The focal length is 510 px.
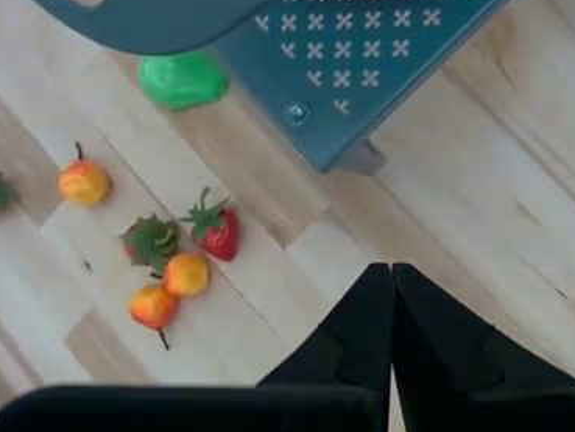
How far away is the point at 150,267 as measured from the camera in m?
0.382

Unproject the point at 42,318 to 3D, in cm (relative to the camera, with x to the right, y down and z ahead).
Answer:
(-18.5, 7.8, 41.2)

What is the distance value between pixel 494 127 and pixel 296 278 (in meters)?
0.163

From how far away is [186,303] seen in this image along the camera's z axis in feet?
1.225

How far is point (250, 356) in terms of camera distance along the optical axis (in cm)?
36.0

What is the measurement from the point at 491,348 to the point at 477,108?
271 millimetres

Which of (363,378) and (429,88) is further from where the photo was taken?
(429,88)

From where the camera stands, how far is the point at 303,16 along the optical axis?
19.9 cm

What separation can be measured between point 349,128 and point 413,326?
12.7 cm

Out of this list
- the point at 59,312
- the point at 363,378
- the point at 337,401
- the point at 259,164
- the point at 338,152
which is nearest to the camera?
the point at 337,401

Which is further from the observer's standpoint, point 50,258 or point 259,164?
point 50,258

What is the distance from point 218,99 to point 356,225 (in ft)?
0.430

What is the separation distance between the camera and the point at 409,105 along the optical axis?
319 mm

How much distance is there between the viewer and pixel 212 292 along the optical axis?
1.204 ft

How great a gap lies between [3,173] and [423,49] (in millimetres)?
359

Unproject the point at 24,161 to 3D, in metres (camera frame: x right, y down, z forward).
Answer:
(-0.201, -0.043, 0.413)

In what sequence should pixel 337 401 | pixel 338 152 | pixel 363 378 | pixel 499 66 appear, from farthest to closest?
pixel 499 66
pixel 338 152
pixel 363 378
pixel 337 401

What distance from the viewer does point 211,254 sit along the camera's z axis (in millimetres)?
349

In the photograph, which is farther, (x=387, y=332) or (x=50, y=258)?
(x=50, y=258)

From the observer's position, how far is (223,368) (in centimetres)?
36.6

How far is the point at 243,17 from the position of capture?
122 millimetres

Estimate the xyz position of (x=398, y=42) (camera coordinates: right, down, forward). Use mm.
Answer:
(42, -66, 187)

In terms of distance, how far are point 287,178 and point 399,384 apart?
0.855ft
